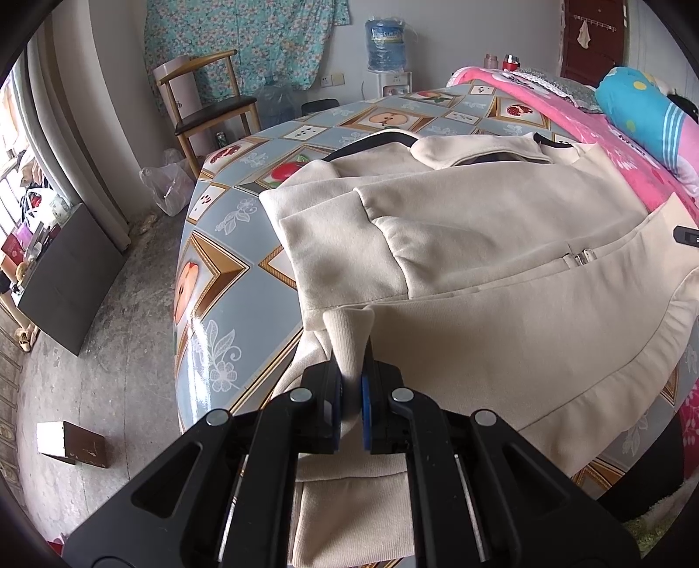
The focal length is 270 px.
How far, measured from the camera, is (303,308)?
0.146 meters

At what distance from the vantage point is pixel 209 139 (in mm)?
1365

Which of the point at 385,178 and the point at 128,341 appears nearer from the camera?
the point at 385,178

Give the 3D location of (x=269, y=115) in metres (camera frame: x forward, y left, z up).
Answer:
(1.408, 0.514, 1.021)

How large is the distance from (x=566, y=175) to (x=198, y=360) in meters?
0.430

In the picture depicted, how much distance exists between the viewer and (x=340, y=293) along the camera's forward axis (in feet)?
0.511

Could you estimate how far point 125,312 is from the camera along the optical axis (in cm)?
79.5

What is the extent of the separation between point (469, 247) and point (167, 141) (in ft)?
5.995

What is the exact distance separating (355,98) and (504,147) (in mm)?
1807

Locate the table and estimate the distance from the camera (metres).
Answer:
(226,279), 0.209 metres

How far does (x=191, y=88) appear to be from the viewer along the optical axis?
1.098 m

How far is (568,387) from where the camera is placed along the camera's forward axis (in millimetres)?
112

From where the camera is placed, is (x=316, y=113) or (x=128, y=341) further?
(x=128, y=341)

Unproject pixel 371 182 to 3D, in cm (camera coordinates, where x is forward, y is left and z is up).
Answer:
(23.5, -1.9, 8.8)

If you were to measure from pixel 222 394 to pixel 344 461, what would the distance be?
0.095m

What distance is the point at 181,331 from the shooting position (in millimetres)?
199

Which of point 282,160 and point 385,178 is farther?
point 282,160

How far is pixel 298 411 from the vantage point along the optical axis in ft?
0.236
